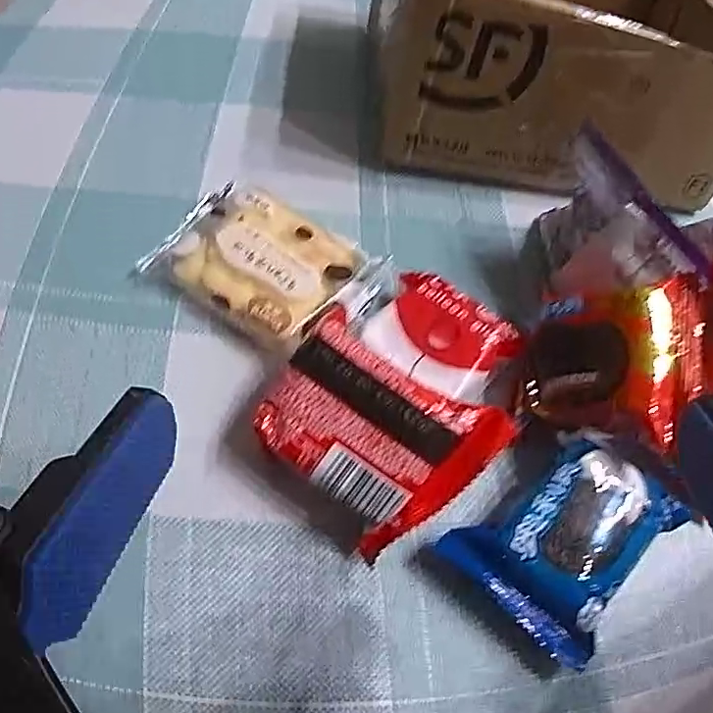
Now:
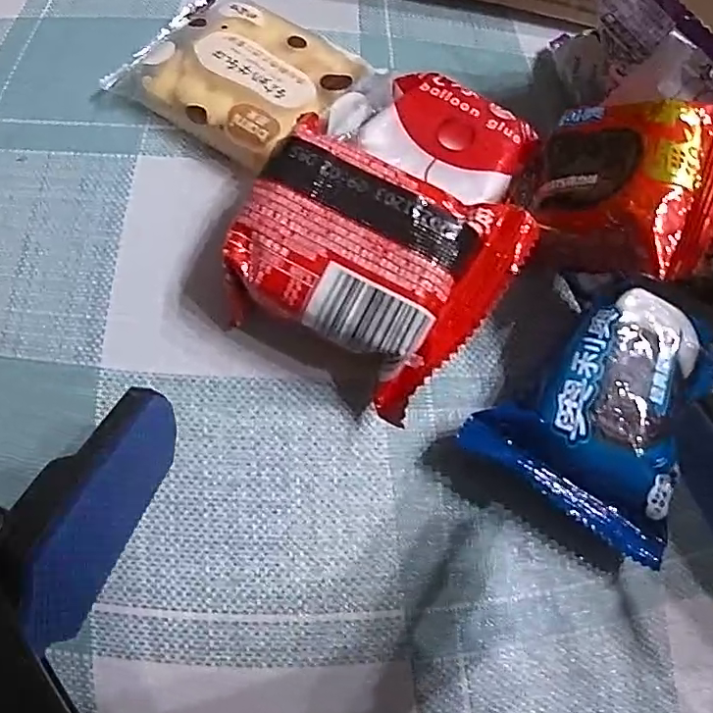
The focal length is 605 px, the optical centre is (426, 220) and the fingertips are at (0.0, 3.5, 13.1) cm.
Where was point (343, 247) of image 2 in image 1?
[346, 433]
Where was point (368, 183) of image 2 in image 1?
[371, 384]
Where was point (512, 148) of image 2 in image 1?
[491, 346]
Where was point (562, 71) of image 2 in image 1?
[545, 239]
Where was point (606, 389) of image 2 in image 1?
[558, 525]
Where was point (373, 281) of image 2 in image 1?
[365, 462]
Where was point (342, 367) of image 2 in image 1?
[340, 517]
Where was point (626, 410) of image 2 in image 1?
[571, 543]
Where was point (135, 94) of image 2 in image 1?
[167, 276]
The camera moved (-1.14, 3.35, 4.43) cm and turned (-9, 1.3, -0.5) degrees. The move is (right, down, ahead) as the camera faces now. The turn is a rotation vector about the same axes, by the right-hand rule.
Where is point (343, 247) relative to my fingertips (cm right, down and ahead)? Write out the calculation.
In image 1: (346, 433)
Lens distortion: too large to triangulate
Estimated depth ≈ 16.2 cm
Right of the camera = (x - centre x) * depth / focal length = (343 - 426) * 16.2 / 605 = -2.2 cm
Down from the camera = (y - centre y) * depth / focal length = (247 - 220) * 16.2 / 605 = 0.7 cm
Offset = (right, down, depth) - fingertips = (-2.2, 0.7, 16.2) - (0.0, 3.5, 13.1) = (-2.2, -2.8, 3.1) cm
Between the fingers? no
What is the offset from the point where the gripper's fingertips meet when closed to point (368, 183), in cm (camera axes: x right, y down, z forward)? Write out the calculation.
In image 1: (371, 384)
Lens distortion: small
With the camera's turn undone = (371, 384) rotated by (9, -1.3, 0.5) degrees = (358, 285)
Disparity in y = 285 - 183 = 102 px
Pixels from centre = 285 - 220 = 65 px
Depth = (focal length * move down - pixels from centre * move ahead) / disparity = (605 * 3.35 - 65 * 4.43) / 102 = (2026.75 - 287.95) / 102 = 1738.8 / 102 = 17.0 cm
Right of the camera = (x - centre x) * depth / focal length = (368 - 426) * 17.0 / 605 = -1.6 cm
Down from the camera = (y - centre y) * depth / focal length = (183 - 220) * 17.0 / 605 = -1.0 cm
Offset = (right, down, depth) - fingertips = (-1.6, -1.0, 17.0) - (0.0, 3.5, 13.1) = (-1.6, -4.5, 3.9) cm
Between the fingers? no
